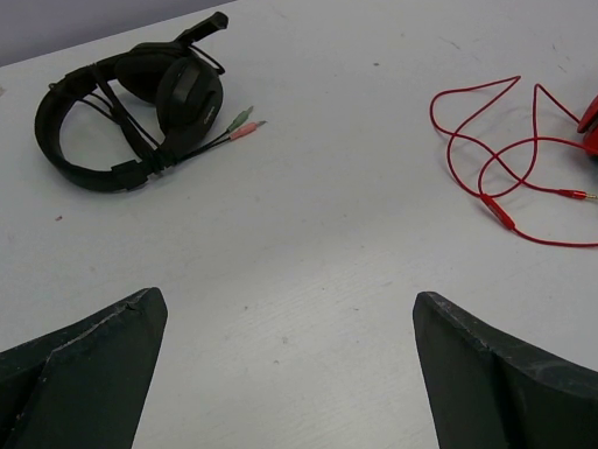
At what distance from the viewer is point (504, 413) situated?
0.08 m

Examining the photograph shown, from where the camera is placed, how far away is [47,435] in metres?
0.08

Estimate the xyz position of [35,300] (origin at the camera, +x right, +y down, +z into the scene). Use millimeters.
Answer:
(-234, 67, 403)

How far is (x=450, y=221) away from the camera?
1.446 feet

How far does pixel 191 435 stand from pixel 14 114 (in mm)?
437

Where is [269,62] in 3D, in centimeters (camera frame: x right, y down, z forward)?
(-3.7, -20.4, 58.9)

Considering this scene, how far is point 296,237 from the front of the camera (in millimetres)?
434

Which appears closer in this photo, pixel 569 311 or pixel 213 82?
pixel 569 311

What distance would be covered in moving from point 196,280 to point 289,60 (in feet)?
1.06

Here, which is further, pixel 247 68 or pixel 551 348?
pixel 247 68

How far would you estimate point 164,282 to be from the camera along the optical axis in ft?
1.34

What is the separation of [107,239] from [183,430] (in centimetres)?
19.9

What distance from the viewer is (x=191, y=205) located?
1.507 ft

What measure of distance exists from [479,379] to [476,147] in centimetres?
44.7

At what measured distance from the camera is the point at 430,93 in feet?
1.80

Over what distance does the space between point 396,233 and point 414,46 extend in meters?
0.30

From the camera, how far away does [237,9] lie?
657mm

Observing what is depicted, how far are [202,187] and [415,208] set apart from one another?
0.709 feet

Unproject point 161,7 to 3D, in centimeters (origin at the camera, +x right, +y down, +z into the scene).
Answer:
(-18.9, -29.8, 64.3)

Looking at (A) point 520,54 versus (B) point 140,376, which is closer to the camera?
(B) point 140,376

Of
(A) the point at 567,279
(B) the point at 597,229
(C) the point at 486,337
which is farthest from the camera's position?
(B) the point at 597,229

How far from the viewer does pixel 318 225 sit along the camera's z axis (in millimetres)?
442

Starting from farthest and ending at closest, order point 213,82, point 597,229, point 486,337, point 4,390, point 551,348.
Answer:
point 213,82
point 597,229
point 551,348
point 486,337
point 4,390
